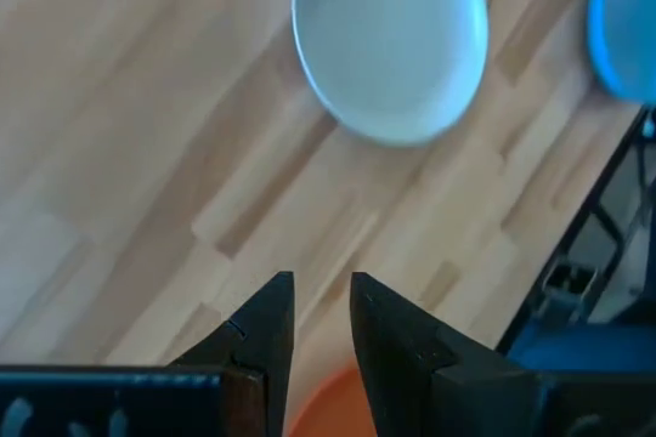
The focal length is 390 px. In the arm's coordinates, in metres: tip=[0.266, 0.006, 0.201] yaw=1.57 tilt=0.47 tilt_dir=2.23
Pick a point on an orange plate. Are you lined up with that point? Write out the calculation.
Orange plate: at (335, 410)
Spot straight below the gripper: (203, 230)
Gap right in the picture ≈ 0.122 m
Gap up in the picture ≈ -0.178 m
Picture right, in the arm's axes = (cos(yaw), sin(yaw)) = (cos(1.57), sin(1.57)) = (0.001, 1.000)
Picture up, in the arm's axes = (-sin(yaw), cos(yaw)) = (-1.000, 0.001)
Move = gap right × picture right + gap up × picture up = 0.122 × (0.001, 1.000) + (-0.178) × (-1.000, 0.001) = (0.178, 0.122) m
New position = tip + move = (0.266, 0.006) + (0.178, 0.122) = (0.444, 0.128) m
Length of the move = √(0.178² + 0.122²) = 0.216 m
Lined up (within 0.02 m)? 0.216 ≥ 0.02, so no
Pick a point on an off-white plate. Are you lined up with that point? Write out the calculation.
Off-white plate: at (392, 52)
Spot straight below the gripper: (203, 230)
Gap right in the picture ≈ 0.171 m
Gap up in the picture ≈ 0.156 m
Picture right, in the arm's axes = (cos(yaw), sin(yaw)) = (cos(1.57), sin(1.57)) = (0.001, 1.000)
Picture up, in the arm's axes = (-sin(yaw), cos(yaw)) = (-1.000, 0.001)
Move = gap right × picture right + gap up × picture up = 0.171 × (0.001, 1.000) + 0.156 × (-1.000, 0.001) = (-0.156, 0.171) m
New position = tip + move = (0.266, 0.006) + (-0.156, 0.171) = (0.110, 0.177) m
Length of the move = √((-0.156)² + 0.171²) = 0.231 m
Lined up (within 0.02 m)? 0.231 ≥ 0.02, so no
